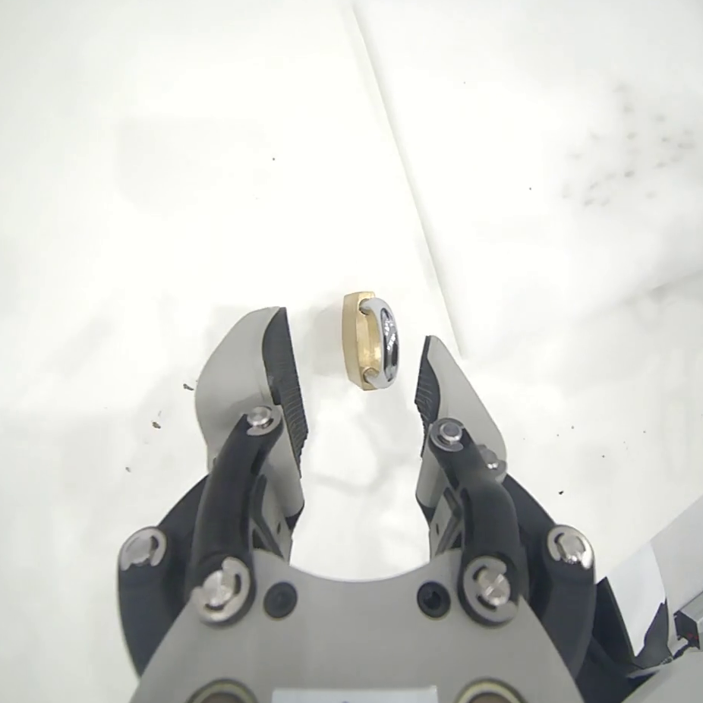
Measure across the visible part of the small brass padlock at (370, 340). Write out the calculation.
True size ≈ 4.3 cm
Edge pixels: (370, 291), (370, 390)
Size in the image = 390 − 291 = 99 px
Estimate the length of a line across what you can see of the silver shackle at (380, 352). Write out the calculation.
True size ≈ 3.6 cm
Edge pixels: (377, 297), (383, 387)
Size in the image = √((383 − 377)² + (387 − 297)²) = 90 px
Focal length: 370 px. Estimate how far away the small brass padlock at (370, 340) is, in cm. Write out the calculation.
Depth = focal length × true size / size in the image = 370 × 4.3 / 99 = 16.1 cm
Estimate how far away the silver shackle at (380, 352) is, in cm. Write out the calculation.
Depth = focal length × true size / size in the image = 370 × 3.6 / 90 = 14.8 cm
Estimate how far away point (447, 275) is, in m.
0.200
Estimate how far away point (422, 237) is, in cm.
19.5
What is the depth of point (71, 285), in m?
0.159
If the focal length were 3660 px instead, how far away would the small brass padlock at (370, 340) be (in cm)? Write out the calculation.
Depth = focal length × true size / size in the image = 3660 × 4.3 / 99 = 159.0 cm
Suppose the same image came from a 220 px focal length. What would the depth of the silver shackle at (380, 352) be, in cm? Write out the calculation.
Depth = focal length × true size / size in the image = 220 × 3.6 / 90 = 8.8 cm
